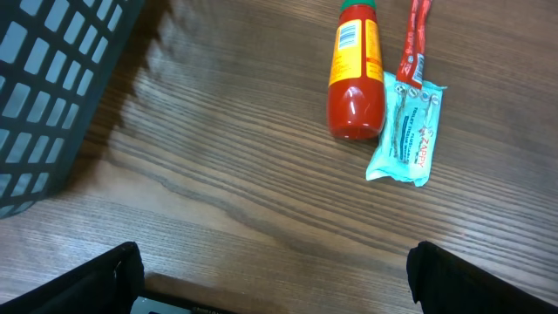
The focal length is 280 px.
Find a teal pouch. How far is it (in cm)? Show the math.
Location: (402, 158)
Opposite edges: (396, 179), (414, 88)
Size in pixels = √((414 - 396)² + (179 - 88)²) = 93 px
Actual size ≈ 10.3 cm
Distance from the camera = focal length · actual size / size in pixels = 280 · 10.3 / 93 = 31.0 cm
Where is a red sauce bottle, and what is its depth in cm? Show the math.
Location: (357, 92)
Opposite edges: (331, 69), (382, 69)
Size in pixels = 382 - 331 = 51 px
Actual size ≈ 5.1 cm
Distance from the camera = focal length · actual size / size in pixels = 280 · 5.1 / 51 = 28.0 cm
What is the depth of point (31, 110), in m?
0.224
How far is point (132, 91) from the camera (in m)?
0.334
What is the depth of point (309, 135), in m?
0.336
